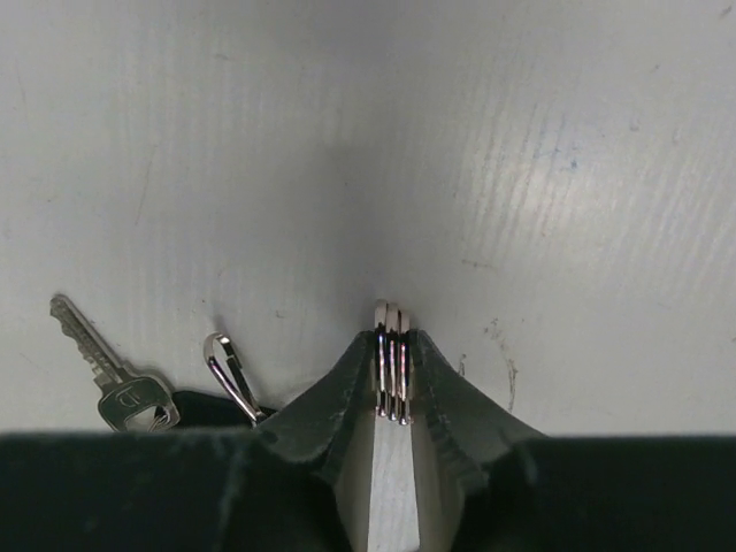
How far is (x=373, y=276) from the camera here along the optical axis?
0.14 meters

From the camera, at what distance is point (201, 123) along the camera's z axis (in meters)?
0.13

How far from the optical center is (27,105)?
0.13m

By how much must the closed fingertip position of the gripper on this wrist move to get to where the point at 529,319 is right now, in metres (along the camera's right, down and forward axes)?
(0.041, -0.006, -0.003)

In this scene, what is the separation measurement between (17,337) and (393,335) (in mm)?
117

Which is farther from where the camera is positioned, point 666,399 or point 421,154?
point 666,399

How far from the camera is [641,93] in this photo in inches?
4.83

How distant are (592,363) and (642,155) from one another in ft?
0.21

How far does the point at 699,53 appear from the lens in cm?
11.9

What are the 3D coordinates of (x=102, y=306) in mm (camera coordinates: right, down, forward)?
(-80, 9, 153)

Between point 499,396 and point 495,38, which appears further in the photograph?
point 499,396

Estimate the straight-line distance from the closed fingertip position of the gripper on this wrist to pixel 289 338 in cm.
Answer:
3.1

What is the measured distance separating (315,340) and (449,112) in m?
0.08

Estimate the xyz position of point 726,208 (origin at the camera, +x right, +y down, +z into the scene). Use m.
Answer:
(0.099, -0.019, 0.131)

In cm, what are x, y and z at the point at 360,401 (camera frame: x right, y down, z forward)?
(-0.1, 2.4, 9.4)

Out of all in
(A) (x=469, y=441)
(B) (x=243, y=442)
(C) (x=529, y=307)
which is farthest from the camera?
(C) (x=529, y=307)

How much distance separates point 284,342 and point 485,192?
75 millimetres

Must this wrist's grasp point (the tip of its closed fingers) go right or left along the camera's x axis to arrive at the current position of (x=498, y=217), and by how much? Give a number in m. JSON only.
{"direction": "right", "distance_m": 0.029}

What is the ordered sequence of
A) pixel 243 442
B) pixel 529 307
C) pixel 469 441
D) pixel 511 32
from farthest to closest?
pixel 529 307 > pixel 511 32 > pixel 469 441 > pixel 243 442

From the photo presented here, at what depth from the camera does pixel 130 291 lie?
0.496 feet

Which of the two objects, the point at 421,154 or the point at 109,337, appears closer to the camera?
the point at 421,154

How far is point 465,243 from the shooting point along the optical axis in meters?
0.14

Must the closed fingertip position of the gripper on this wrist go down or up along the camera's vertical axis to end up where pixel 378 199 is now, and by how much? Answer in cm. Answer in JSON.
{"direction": "up", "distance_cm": 4.0}

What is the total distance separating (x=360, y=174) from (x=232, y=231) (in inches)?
1.57

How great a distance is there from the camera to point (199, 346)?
0.512ft

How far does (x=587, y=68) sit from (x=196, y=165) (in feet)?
0.34

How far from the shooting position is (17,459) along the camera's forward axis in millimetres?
33
